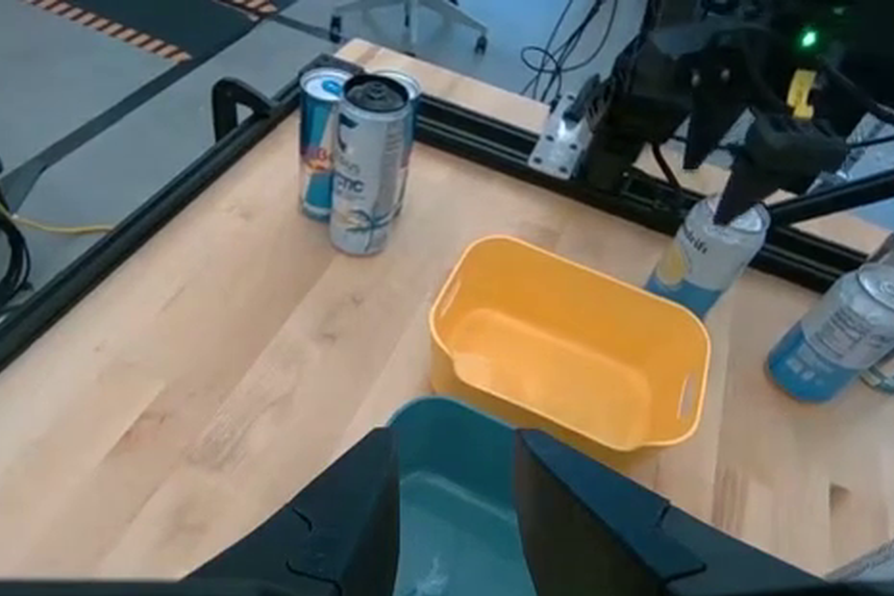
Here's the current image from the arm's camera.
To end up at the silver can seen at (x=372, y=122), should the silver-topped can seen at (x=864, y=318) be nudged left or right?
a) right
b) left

b

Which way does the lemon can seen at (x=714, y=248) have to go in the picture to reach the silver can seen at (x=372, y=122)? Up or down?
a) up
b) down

a

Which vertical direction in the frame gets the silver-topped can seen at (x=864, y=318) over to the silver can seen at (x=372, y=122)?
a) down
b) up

b

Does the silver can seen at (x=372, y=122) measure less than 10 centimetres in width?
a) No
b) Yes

b

